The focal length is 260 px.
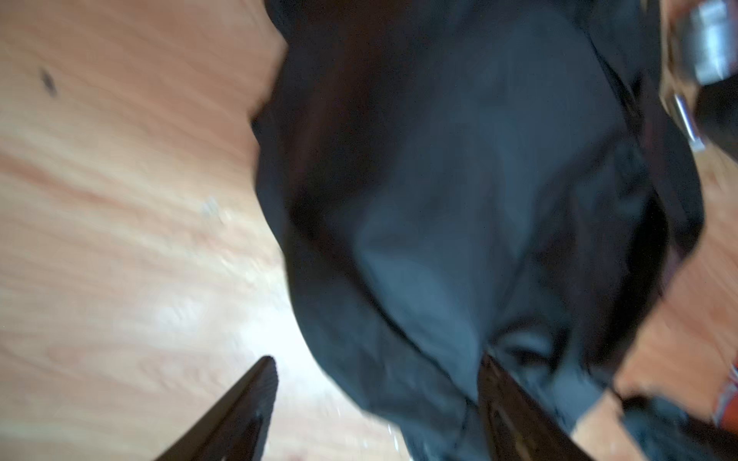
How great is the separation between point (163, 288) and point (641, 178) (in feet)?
1.39

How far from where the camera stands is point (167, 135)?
0.14 metres

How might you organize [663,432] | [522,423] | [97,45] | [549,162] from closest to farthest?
[522,423]
[97,45]
[663,432]
[549,162]

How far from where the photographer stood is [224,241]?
0.16 m

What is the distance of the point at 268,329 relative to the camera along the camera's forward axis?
0.18 meters

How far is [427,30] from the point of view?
173mm

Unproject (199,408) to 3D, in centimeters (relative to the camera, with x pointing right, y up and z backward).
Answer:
(-11.6, -11.6, -17.3)

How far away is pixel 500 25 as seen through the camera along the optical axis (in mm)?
189

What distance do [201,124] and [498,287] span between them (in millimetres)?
244

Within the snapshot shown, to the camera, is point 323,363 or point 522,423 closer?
point 522,423

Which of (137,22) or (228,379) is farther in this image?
(228,379)

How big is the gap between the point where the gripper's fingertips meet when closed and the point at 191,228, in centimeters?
13.2

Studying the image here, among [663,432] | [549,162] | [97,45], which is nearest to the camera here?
[97,45]

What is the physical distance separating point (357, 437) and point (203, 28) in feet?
0.98

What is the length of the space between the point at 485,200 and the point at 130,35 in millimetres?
237

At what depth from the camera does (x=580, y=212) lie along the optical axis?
0.811 ft

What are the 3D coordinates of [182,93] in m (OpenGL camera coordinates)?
(-0.105, 0.067, -0.142)

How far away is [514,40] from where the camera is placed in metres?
0.20

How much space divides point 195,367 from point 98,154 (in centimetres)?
12.9

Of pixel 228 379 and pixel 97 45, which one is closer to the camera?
pixel 97 45

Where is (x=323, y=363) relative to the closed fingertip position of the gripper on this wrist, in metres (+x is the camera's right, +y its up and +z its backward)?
(-0.034, -0.042, -0.088)

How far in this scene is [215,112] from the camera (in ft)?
0.49

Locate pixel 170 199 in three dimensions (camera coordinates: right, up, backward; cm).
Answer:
(-11.6, 1.3, -14.8)

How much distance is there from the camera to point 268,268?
174 millimetres

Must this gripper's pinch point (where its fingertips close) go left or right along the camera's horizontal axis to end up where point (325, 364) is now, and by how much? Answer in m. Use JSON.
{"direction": "left", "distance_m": 0.032}

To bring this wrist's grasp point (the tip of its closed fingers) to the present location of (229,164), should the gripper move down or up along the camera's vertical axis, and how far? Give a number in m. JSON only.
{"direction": "up", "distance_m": 0.084}

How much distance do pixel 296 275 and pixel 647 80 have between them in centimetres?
37.5
